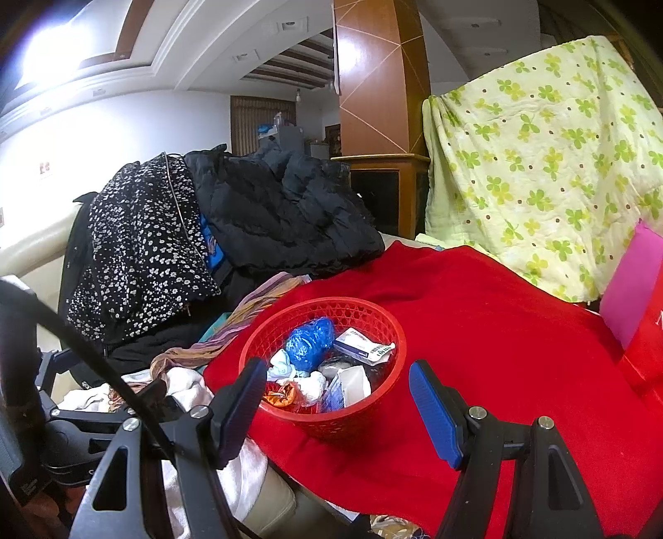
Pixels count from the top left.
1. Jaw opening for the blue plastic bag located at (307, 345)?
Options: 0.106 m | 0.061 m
0.061 m
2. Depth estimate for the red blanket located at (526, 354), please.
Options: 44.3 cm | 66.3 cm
44.3 cm
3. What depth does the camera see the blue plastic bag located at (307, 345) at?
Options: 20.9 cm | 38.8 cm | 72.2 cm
38.8 cm
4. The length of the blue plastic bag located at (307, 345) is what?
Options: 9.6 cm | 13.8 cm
9.6 cm
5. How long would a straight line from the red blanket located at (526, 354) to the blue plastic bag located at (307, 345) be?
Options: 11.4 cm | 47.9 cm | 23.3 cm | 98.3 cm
47.9 cm
